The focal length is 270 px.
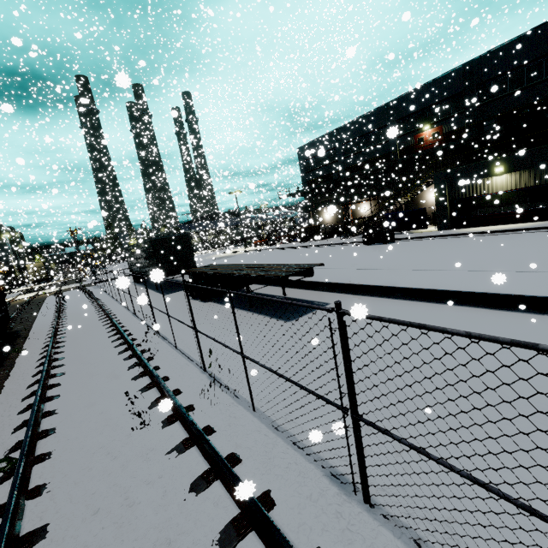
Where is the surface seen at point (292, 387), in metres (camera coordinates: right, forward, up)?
(0.34, 5.07, -2.10)

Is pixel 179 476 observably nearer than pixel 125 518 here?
No

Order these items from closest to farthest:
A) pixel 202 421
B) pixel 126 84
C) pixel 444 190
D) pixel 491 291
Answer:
pixel 126 84, pixel 202 421, pixel 491 291, pixel 444 190

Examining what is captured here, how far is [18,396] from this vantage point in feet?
21.4

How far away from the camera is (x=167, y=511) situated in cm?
300

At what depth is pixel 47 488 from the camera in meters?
3.57

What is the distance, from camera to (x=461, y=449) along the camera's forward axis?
3264 mm

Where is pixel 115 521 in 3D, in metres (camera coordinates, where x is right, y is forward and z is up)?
(-1.74, 2.99, -2.71)

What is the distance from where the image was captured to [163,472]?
352cm

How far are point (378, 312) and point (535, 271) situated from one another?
197 inches

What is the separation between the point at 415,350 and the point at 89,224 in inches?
414

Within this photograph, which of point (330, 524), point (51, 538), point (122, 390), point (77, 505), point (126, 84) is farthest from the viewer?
point (122, 390)

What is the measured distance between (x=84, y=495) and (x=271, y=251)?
1348 inches

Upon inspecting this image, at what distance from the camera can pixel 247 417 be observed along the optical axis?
14.0 ft

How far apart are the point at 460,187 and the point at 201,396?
2570 cm

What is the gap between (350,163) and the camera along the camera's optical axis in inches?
1523

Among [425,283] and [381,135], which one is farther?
[381,135]

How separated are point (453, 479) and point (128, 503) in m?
3.64

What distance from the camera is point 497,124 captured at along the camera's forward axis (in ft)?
84.1

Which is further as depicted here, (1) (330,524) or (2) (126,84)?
(2) (126,84)

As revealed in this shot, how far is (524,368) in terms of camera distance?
4922 millimetres

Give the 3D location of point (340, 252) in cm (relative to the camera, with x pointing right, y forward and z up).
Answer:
(573, 2367, 189)

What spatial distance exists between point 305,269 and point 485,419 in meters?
6.71
